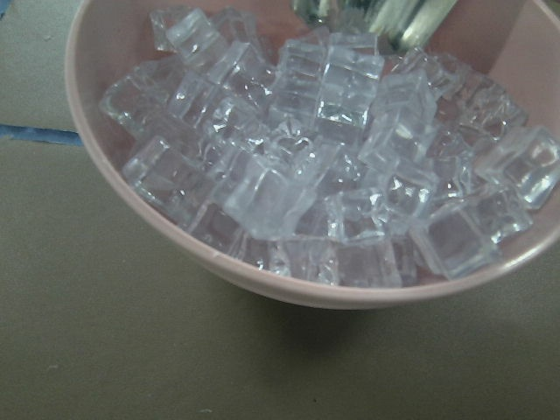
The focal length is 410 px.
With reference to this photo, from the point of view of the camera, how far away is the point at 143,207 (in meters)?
0.120

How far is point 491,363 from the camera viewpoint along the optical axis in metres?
0.205

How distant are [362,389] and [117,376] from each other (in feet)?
0.375

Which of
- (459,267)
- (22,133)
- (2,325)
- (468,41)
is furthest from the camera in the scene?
(22,133)

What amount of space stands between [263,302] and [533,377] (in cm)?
14.1

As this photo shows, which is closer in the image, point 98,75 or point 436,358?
point 98,75

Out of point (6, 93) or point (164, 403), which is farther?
point (6, 93)

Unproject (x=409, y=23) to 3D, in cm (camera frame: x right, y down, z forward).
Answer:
(6.9, -10.1, 21.8)

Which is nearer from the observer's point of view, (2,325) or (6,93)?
(2,325)

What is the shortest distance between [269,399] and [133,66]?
162 mm

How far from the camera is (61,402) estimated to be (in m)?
0.179

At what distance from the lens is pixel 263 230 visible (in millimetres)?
146

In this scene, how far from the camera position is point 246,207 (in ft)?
0.492

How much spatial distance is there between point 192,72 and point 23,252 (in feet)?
0.417

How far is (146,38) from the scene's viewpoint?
18.9 centimetres

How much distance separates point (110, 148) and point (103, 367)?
0.109m

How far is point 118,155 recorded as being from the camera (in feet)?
0.474

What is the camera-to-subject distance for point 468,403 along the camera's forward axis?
195 mm

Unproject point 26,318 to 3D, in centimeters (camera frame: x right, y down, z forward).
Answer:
(-12.1, 5.1, 19.4)

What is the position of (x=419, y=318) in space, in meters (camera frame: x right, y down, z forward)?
(0.072, 0.055, 0.212)

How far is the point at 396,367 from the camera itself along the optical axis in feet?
0.654

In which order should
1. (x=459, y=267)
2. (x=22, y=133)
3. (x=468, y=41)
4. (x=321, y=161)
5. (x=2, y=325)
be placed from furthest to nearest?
(x=22, y=133)
(x=468, y=41)
(x=2, y=325)
(x=321, y=161)
(x=459, y=267)

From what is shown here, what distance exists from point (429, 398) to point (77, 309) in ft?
0.575
